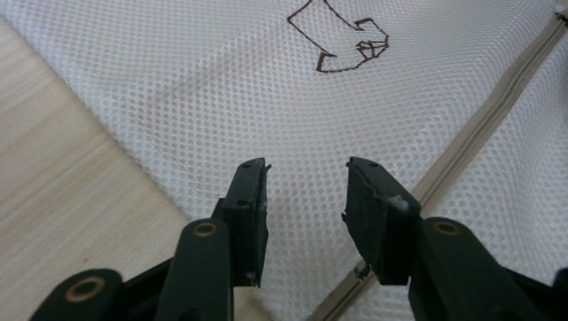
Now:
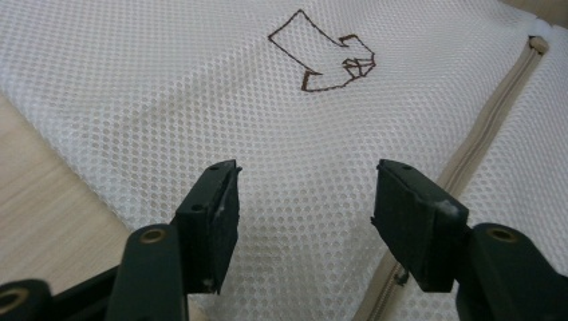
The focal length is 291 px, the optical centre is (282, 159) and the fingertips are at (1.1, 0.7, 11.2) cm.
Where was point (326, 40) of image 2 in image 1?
[342, 23]
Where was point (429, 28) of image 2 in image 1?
[444, 11]
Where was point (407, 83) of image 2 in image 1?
[418, 64]
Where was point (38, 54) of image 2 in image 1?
[77, 28]
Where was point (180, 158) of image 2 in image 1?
[204, 129]
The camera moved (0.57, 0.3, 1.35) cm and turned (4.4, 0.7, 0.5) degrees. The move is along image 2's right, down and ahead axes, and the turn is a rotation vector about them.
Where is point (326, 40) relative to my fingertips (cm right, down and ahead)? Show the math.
Same point in image 1: (342, 23)
Lens distortion: small
Corrected for the turn = (342, 23) rotated by (-4.4, -0.7, -0.5) degrees = (335, 49)
Disparity in x = 335 - 326 = 9 px, too small to triangulate
Depth by eye ≈ 18.5 cm
Right of the camera = (x - centre x) · depth / focal length = (326 - 282) · 18.5 / 291 = 2.8 cm
Down from the camera = (y - centre y) · depth / focal length = (40 - 159) · 18.5 / 291 = -7.6 cm
From the fingertips = (right, down, depth) - fingertips = (2.8, -7.6, 18.5) - (1.1, 0.7, 11.2) = (1.7, -8.3, 7.3) cm
If I closed now, would that point be between the fingertips? no
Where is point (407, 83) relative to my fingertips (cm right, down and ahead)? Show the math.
Same point in image 1: (418, 64)
Lens distortion: small
Corrected for the turn = (418, 64) rotated by (-4.4, -0.7, -0.5) degrees = (410, 87)
Disparity in y = 87 - 83 = 4 px, too small to triangulate
Depth by eye ≈ 17.6 cm
Right of the camera = (x - centre x) · depth / focal length = (407 - 282) · 17.6 / 291 = 7.6 cm
Down from the camera = (y - centre y) · depth / focal length = (83 - 159) · 17.6 / 291 = -4.6 cm
From the fingertips = (right, down, depth) - fingertips = (7.6, -4.6, 17.6) - (1.1, 0.7, 11.2) = (6.5, -5.3, 6.4) cm
If I closed now, would that point be between the fingertips? no
